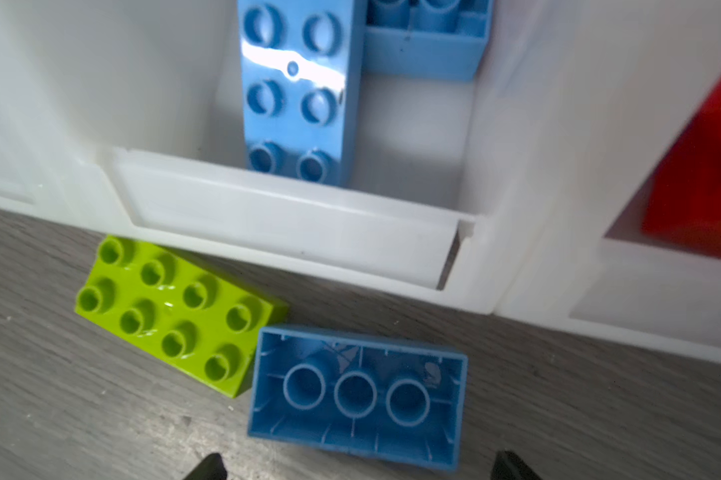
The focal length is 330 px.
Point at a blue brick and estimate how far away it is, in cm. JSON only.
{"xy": [424, 42], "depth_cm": 10.4}
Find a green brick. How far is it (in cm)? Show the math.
Position in the image: (155, 297)
Edges: (93, 267), (255, 348)
Size in pixels = sqrt((255 - 93)**2 + (348 - 267)**2) = 181 px
Real size ~ 6.3 cm
Depth = focal length * real size / size in pixels = 330 * 6.3 / 181 = 11.5 cm
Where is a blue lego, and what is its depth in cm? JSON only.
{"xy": [355, 394], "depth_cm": 10.7}
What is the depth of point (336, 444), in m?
0.102
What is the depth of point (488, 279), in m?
0.082
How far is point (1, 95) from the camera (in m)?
0.074
